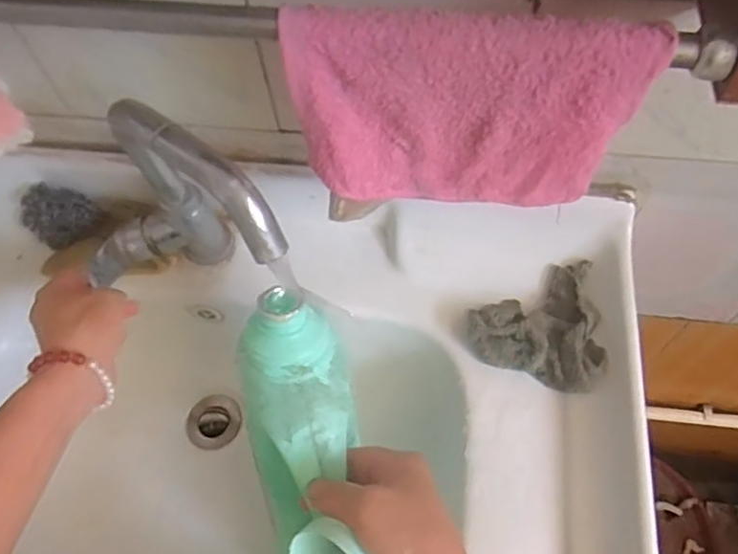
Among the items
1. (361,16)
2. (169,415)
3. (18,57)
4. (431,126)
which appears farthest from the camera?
(169,415)

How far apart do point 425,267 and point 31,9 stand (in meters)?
0.384

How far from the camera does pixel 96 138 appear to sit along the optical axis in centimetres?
58.7

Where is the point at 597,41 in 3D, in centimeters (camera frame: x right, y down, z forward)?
(12.2, -12.6, 32.1)

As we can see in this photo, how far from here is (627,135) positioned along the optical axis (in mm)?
494

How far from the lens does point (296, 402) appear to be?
1.291 ft

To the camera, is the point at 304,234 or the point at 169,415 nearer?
the point at 304,234

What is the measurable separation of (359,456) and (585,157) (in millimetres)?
245

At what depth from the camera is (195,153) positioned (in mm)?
363

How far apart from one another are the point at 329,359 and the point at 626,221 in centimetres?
31.1

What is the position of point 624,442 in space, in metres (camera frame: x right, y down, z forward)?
(0.198, 0.128, 0.471)

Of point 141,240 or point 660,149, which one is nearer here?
point 660,149

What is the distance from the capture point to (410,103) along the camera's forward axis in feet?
1.219

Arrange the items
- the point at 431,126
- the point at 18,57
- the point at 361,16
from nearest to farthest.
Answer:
1. the point at 361,16
2. the point at 431,126
3. the point at 18,57

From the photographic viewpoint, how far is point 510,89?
1.150 ft

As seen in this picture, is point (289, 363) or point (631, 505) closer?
point (289, 363)

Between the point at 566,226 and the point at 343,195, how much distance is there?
25.1 cm

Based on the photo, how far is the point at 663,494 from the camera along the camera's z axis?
119.9 centimetres

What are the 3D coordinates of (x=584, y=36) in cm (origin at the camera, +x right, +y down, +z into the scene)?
(11.5, -12.9, 32.2)

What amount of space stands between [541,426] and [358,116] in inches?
11.89

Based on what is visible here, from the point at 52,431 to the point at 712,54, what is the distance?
436 millimetres

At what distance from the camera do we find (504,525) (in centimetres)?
47.9

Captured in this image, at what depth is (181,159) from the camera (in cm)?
37.0
